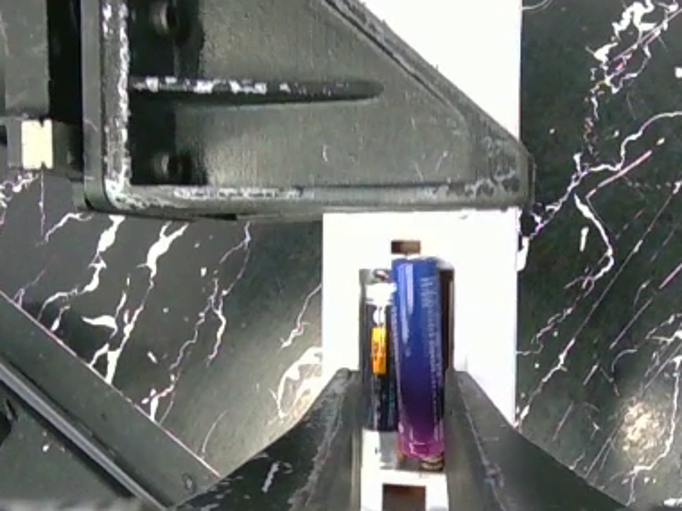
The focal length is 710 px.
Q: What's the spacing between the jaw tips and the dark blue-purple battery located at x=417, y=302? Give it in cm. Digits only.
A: 1.9
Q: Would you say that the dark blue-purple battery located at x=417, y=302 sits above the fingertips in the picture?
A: yes
